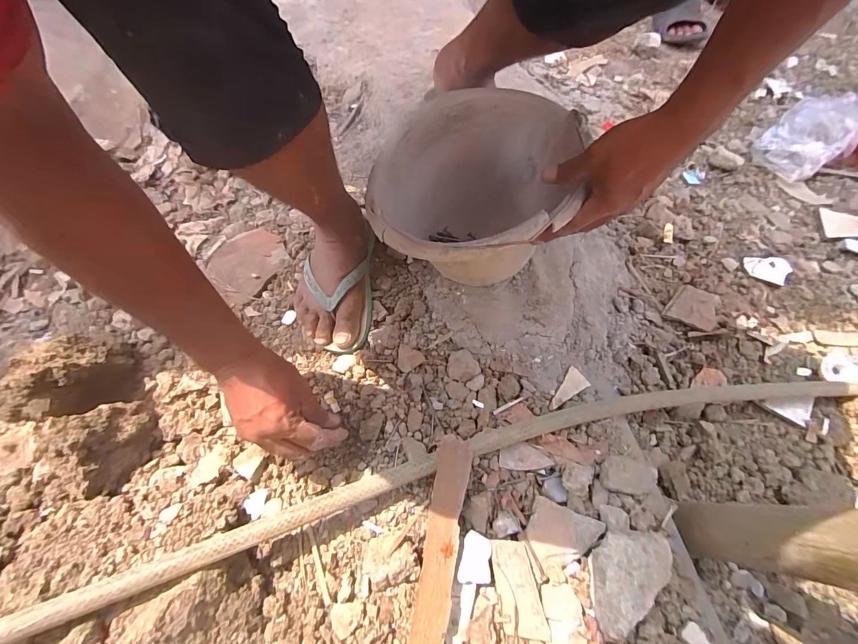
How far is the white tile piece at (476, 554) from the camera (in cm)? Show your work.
Edges: (476, 532), (472, 584)
Physical size ≈ 5.6 cm
Apparent size = √((476 - 472)² + (584 - 532)²) = 52 px
Focal length ≈ 370 px
Distance from the camera = focal length · physical size / apparent size = 370 · 5.6 / 52 = 39.8 cm
